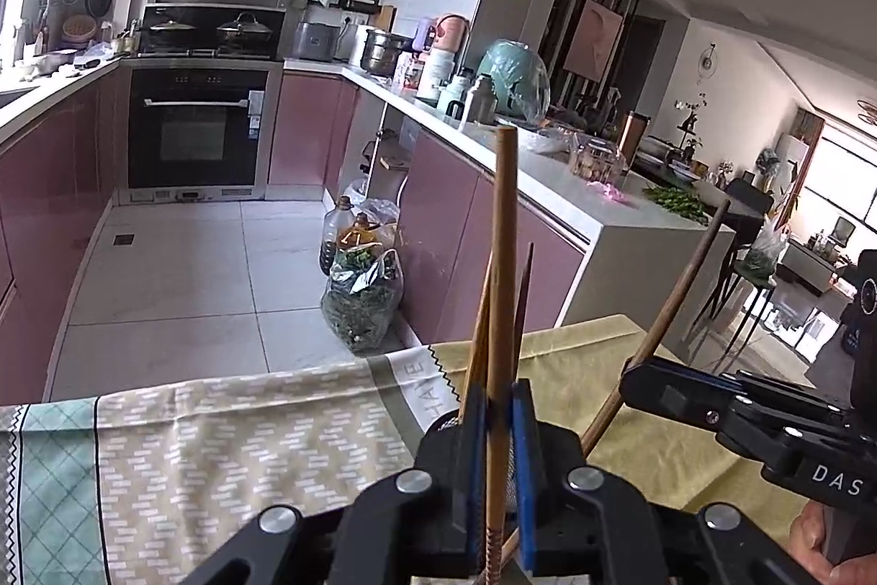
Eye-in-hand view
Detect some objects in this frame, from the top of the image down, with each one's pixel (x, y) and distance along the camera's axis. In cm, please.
1. silver cooking pot: [245, 30], 175.3 cm
2. silver cooking pot: [382, 50], 186.9 cm
3. black built-in oven: [194, 132], 179.4 cm
4. green leafy vegetable: [684, 203], 110.8 cm
5. clear plastic bottle: [338, 220], 173.8 cm
6. black chair: [746, 228], 219.6 cm
7. black chair: [844, 228], 509.2 cm
8. plastic bag: [761, 260], 223.4 cm
9. plastic bag: [363, 294], 139.7 cm

